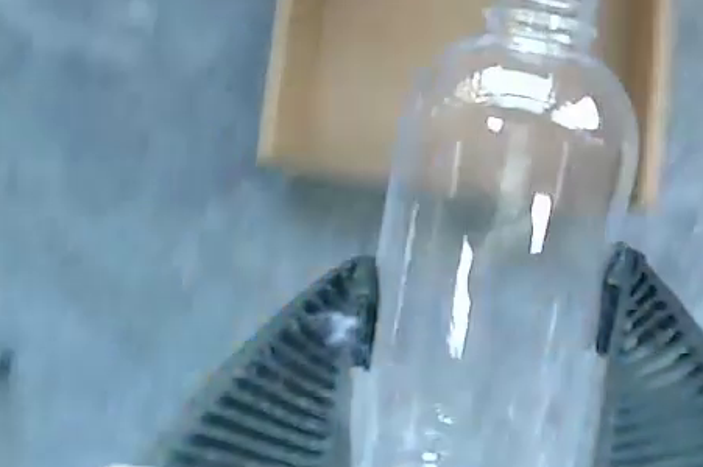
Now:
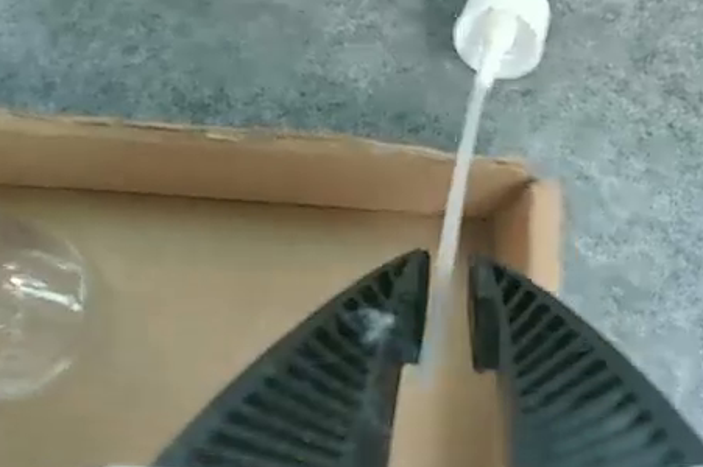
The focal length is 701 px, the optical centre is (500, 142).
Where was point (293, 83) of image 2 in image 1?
out of view
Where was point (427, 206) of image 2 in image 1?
out of view
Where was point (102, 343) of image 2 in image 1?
out of view
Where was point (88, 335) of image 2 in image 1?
out of view
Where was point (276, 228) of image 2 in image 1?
out of view
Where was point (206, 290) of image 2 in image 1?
out of view
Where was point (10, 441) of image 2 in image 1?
out of view
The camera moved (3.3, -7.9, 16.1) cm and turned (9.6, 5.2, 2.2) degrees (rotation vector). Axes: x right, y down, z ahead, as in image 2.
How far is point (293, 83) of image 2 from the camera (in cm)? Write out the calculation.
In image 1: out of view, so can't triangulate
Depth: about 19.6 cm
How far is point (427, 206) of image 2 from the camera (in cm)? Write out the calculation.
In image 1: out of view, so can't triangulate
Depth: about 18.2 cm
